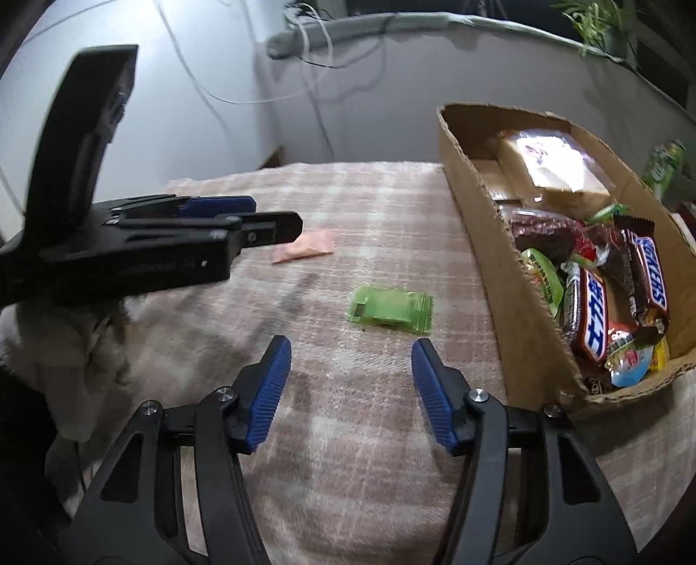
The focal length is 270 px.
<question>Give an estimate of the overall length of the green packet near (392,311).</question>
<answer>approx. 47mm</answer>
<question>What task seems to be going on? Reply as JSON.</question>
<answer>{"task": "picking up small packets from the table"}</answer>
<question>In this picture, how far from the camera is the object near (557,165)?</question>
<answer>approx. 156mm</answer>
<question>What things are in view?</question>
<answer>robot grippers, cardboard box, wrapped snacks, green packet, pink packet, checked cloth, cables, plant</answer>
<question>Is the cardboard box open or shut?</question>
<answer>open</answer>
